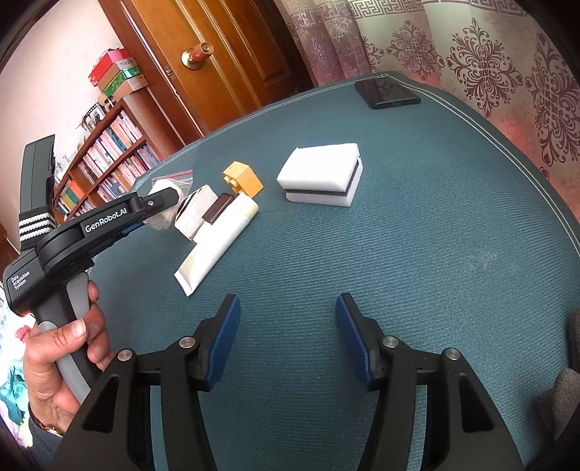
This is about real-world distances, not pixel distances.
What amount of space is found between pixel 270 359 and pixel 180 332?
8.7 cm

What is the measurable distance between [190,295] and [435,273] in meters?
0.19

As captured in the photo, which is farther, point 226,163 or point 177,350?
point 226,163

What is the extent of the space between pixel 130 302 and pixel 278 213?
207mm

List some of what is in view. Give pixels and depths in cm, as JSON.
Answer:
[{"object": "white box", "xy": [194, 214], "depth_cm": 22.4}]

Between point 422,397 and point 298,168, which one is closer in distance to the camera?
point 422,397

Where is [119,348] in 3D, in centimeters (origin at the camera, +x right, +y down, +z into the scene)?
(-18.5, 11.9, 17.5)

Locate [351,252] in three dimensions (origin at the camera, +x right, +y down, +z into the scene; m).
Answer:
(0.044, 0.007, 0.143)

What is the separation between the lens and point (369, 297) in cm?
11.9

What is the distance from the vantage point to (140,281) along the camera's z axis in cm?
22.8

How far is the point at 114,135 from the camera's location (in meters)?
0.92

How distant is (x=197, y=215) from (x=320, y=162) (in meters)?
0.14

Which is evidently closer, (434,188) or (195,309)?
(434,188)

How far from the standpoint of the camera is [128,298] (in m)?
0.22

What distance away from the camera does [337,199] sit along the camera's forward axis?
0.545ft

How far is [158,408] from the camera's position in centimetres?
11.8

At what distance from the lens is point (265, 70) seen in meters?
0.61

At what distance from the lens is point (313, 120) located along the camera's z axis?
0.30 m
